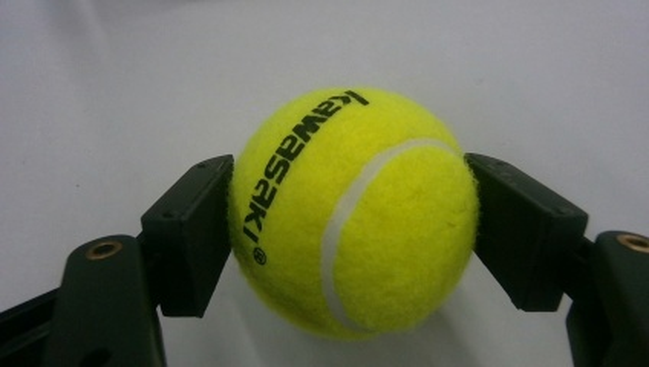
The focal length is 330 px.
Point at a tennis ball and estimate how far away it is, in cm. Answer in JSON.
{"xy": [352, 204], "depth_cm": 6.8}
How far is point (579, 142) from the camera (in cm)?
14.5
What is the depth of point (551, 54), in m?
0.169
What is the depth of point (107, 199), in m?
0.138
